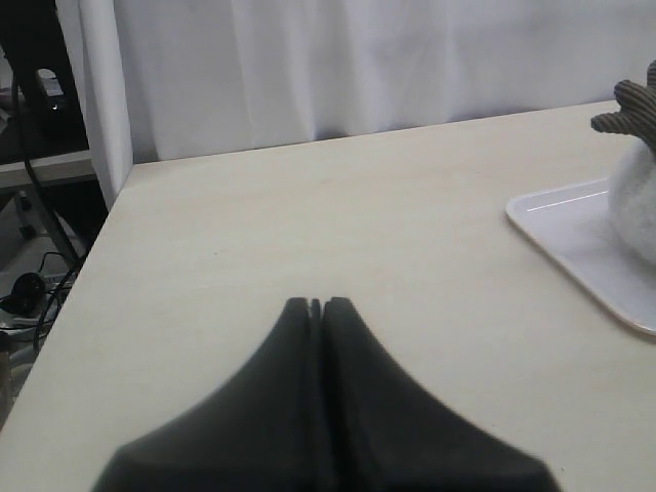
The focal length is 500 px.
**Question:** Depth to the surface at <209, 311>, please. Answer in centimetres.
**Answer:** about 42.1 centimetres

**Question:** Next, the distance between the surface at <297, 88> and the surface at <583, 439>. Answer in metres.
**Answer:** about 0.507 metres

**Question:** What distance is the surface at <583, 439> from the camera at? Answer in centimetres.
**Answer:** about 28.2 centimetres

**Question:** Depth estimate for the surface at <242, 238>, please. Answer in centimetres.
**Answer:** about 51.0 centimetres

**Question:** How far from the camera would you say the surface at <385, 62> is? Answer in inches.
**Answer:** about 25.5 inches

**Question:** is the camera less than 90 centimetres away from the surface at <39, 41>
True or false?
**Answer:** true

